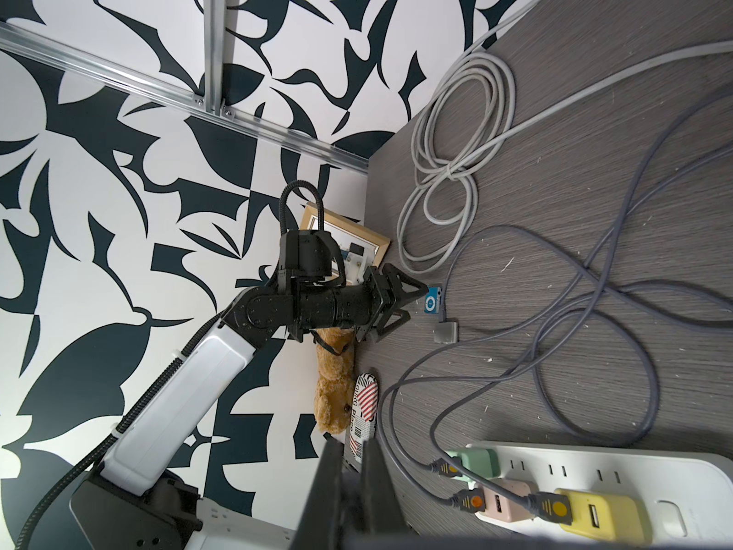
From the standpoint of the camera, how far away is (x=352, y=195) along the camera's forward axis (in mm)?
872

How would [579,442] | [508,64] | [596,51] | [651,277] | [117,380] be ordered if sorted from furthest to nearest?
[117,380] > [508,64] > [596,51] > [579,442] > [651,277]

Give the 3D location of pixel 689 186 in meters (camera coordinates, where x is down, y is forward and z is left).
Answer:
(-0.067, 0.262, -0.261)

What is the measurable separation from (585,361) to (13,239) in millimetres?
885

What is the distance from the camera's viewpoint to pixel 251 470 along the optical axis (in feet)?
2.229

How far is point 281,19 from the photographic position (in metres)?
0.498

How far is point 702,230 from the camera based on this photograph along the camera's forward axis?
0.251 m

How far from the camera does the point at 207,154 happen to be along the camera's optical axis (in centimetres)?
69.8

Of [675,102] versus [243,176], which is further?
[243,176]

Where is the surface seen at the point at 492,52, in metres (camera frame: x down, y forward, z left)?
(-0.315, 0.480, -0.190)

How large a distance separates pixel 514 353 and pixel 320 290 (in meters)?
0.254

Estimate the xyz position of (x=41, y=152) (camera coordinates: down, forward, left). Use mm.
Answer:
(-216, 557, 614)

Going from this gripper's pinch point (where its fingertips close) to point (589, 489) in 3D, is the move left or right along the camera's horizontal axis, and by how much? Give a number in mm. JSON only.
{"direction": "right", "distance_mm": 191}

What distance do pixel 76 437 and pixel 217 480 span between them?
0.273 m

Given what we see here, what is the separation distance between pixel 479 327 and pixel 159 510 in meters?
0.430

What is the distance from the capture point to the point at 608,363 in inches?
11.54

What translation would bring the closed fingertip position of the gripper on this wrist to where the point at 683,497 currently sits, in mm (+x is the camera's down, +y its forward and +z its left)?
(90, 124, -220)

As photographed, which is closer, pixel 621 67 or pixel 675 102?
pixel 675 102

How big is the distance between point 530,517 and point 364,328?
0.850 ft

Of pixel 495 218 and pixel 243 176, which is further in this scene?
pixel 243 176

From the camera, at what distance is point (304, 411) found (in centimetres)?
74.8

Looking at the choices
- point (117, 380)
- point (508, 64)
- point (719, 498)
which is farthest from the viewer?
point (117, 380)

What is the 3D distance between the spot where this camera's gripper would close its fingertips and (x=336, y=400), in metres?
0.603

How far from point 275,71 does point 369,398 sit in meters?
0.628

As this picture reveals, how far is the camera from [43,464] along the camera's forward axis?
1.691 feet

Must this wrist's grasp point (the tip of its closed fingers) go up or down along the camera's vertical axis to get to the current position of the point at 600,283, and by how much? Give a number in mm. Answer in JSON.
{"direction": "up", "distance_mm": 44}

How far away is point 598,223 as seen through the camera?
1.041ft
